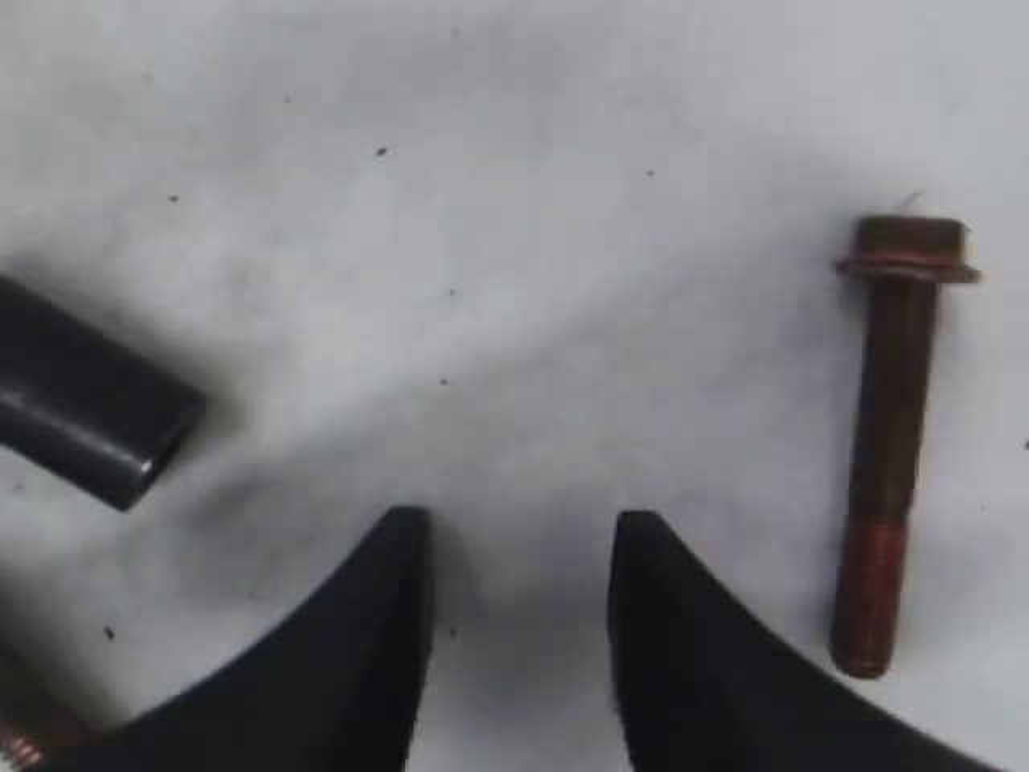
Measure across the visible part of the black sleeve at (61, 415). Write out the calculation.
Actual size ~ 1.8 cm
Opposite edges: (35, 462), (106, 338)
Size in pixels = sqrt((106 - 35)**2 + (462 - 338)**2) = 143 px
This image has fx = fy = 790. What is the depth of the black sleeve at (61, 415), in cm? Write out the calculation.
Depth = focal length * actual size / size in pixels = 790 * 1.8 / 143 = 9.9 cm
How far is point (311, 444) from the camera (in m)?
0.12
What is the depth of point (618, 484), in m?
0.13
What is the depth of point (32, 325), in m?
0.10
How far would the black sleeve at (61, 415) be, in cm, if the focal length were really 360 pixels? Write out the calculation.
Depth = focal length * actual size / size in pixels = 360 * 1.8 / 143 = 4.5 cm
